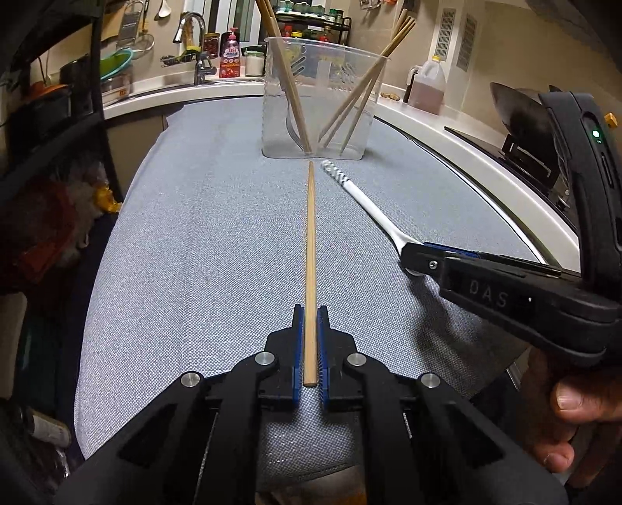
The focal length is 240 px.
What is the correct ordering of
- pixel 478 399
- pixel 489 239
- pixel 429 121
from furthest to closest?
pixel 429 121 > pixel 489 239 > pixel 478 399

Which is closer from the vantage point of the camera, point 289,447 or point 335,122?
point 289,447

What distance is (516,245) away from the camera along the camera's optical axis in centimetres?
22.5

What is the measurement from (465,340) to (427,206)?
16.5 centimetres

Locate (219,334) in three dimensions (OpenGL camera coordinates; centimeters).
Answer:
(-4.8, -4.3, -11.4)

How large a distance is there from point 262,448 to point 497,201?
0.41 meters

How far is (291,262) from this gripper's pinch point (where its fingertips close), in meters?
0.04

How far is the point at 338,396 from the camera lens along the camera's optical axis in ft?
0.21

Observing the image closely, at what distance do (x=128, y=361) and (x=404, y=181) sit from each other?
0.33 meters

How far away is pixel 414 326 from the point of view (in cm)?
13.4

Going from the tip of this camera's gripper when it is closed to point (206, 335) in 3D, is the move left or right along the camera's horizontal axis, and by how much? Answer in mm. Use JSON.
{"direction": "left", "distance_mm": 55}

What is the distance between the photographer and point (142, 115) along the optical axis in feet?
1.68

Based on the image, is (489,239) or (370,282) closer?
(370,282)

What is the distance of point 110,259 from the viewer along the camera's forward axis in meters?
0.13

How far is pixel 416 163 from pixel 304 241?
280mm

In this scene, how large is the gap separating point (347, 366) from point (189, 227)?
6.08 inches

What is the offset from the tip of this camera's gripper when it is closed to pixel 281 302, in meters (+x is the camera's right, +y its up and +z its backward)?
(-0.017, 0.006, -0.004)

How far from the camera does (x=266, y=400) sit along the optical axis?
2.49 inches

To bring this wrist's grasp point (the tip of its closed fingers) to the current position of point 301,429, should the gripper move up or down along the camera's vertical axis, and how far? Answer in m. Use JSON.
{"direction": "down", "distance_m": 0.044}

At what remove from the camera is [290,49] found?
7.28 inches

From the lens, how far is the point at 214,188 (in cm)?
21.3

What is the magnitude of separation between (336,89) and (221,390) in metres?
0.30

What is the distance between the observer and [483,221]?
248mm

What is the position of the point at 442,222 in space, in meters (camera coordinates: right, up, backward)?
(0.139, 0.032, -0.226)

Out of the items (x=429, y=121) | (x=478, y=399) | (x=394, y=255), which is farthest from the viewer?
(x=429, y=121)

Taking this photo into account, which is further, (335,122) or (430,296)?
(335,122)

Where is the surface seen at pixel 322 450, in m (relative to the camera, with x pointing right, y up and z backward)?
(0.005, -0.087, -0.078)
